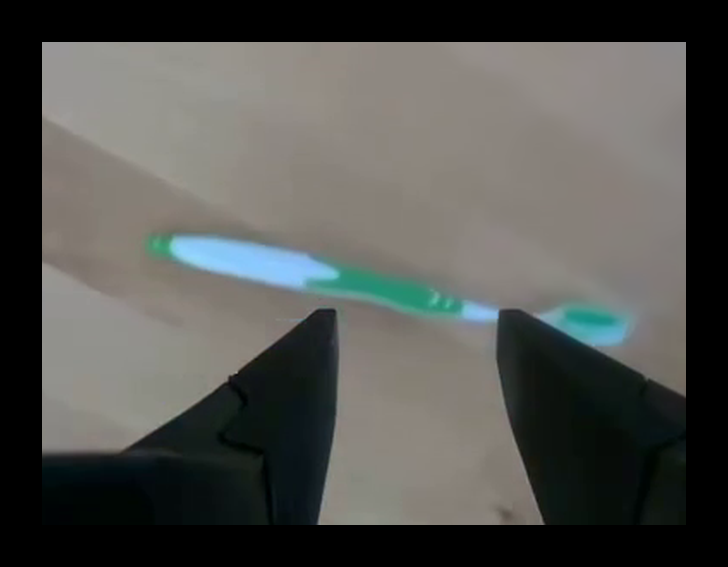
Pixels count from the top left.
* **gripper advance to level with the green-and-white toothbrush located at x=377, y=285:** 9.9cm
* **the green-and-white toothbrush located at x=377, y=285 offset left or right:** Left: 0.9cm
